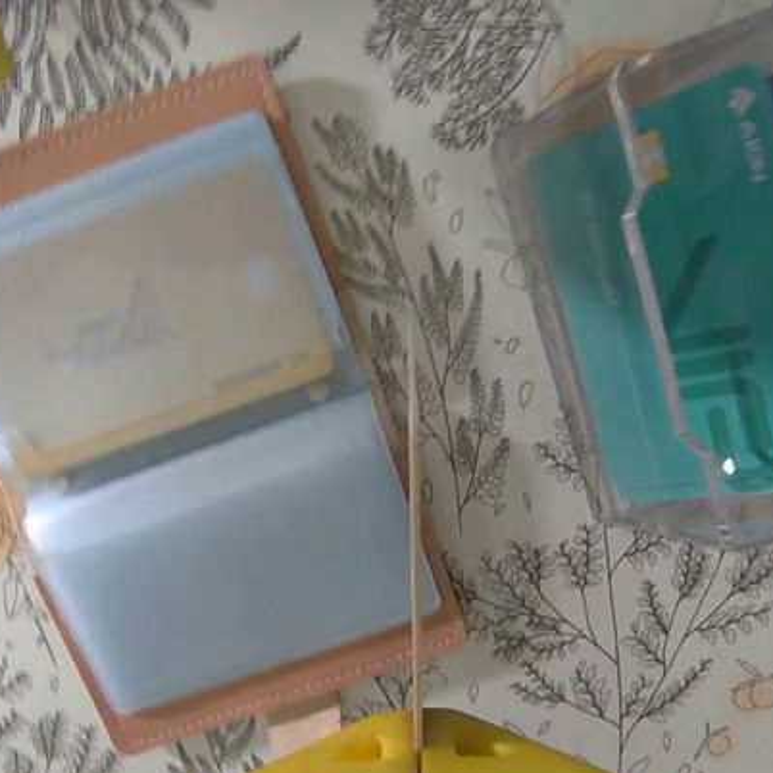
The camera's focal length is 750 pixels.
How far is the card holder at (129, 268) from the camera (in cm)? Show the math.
True size ≈ 15.8 cm
Edges: (64, 130), (279, 706)
Apparent size = sqrt((279 - 64)^2 + (706 - 130)^2) = 615 px
Depth = focal length * true size / apparent size = 750 * 15.8 / 615 = 19.3 cm
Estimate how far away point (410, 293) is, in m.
0.194
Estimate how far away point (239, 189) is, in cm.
17.7
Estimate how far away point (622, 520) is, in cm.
20.0
